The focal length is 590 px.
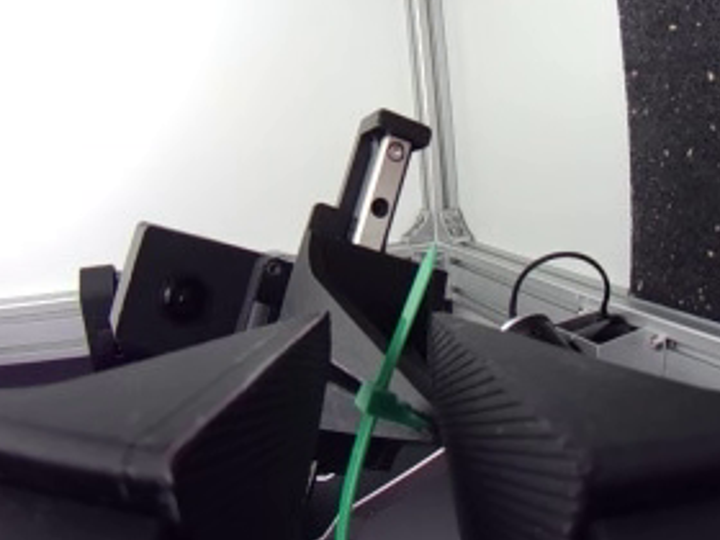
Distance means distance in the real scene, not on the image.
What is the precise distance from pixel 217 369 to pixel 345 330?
0.078 meters

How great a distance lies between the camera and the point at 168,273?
0.643ft

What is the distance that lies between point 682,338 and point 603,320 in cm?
7.9

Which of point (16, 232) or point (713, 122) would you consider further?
point (16, 232)

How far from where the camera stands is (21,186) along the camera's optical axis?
642mm

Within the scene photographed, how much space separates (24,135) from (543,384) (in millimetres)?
734

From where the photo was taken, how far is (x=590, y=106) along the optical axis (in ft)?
1.676

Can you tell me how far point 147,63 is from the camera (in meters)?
0.664

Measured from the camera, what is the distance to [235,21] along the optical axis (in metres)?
0.689

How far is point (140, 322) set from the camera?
0.639 feet

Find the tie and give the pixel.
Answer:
(371, 420)

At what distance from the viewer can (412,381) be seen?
12.5 cm

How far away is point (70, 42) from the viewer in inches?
24.56

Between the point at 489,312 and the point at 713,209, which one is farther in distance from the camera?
the point at 489,312

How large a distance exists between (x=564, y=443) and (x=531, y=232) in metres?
0.631

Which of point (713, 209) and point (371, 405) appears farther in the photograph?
point (713, 209)

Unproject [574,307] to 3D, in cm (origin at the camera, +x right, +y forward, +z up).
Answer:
(20.7, 54.3, -4.1)

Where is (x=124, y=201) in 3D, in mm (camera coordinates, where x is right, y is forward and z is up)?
(-297, 693, 78)
